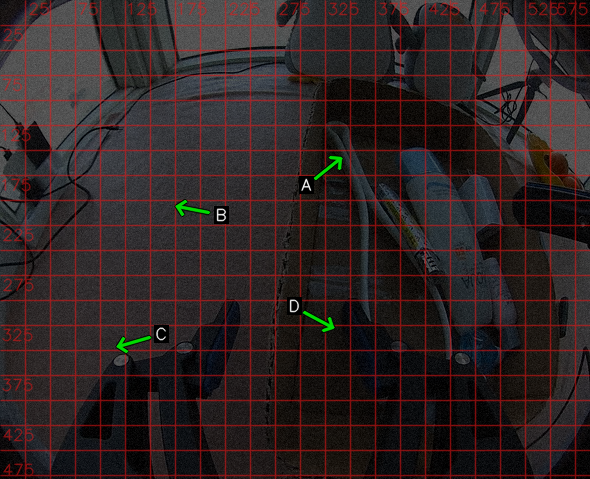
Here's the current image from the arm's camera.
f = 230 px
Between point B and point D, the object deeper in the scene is point B.
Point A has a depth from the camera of 173 millimetres.
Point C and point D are 149 millimetres apart.
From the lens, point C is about 116 millimetres away.
